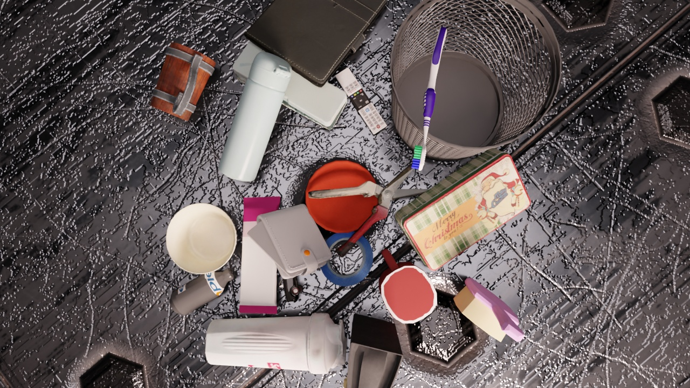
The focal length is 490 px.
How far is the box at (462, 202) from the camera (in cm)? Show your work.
Edge pixels: (411, 244), (517, 171)
Physical span parallel to the image plane ~ 20.9 cm
Span in pixels = sqrt((517 - 411)**2 + (244 - 171)**2) = 129 px
Distance from the camera = focal length * physical span / span in pixels = 490 * 20.9 / 129 = 79.4 cm
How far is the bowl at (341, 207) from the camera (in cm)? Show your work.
Edge pixels: (341, 159), (341, 233)
Physical span parallel to the image plane ~ 12.4 cm
Span in pixels = 233 - 159 = 74 px
Distance from the camera = focal length * physical span / span in pixels = 490 * 12.4 / 74 = 82.1 cm
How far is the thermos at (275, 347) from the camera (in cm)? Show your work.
Edge pixels: (205, 343), (346, 343)
Physical span parallel to the image plane ~ 22.9 cm
Span in pixels = 346 - 205 = 141 px
Distance from the camera = focal length * physical span / span in pixels = 490 * 22.9 / 141 = 79.6 cm
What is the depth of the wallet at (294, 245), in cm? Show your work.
Edge pixels: (271, 211), (307, 274)
Physical span parallel to the image plane ~ 11.7 cm
Span in pixels = sqrt((307 - 271)**2 + (274 - 211)**2) = 73 px
Distance from the camera = focal length * physical span / span in pixels = 490 * 11.7 / 73 = 78.5 cm
